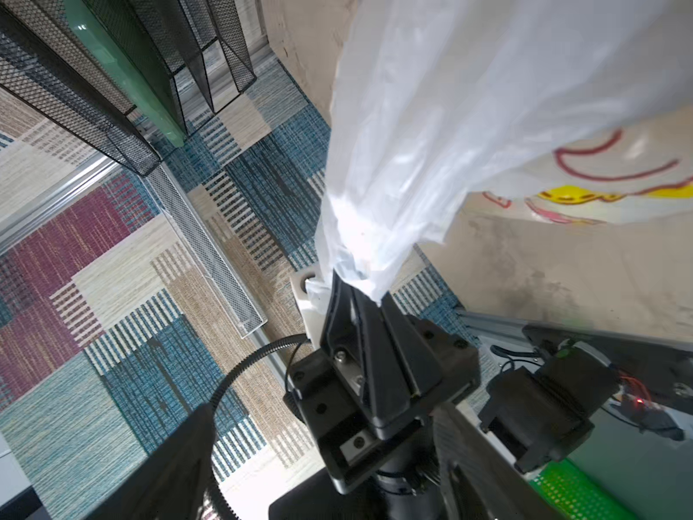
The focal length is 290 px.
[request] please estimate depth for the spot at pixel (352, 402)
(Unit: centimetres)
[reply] 17 centimetres
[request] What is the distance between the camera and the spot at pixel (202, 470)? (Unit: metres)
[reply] 0.08 metres
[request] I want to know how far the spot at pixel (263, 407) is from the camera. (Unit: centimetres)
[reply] 64 centimetres
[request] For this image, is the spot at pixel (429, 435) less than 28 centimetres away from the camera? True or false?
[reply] True
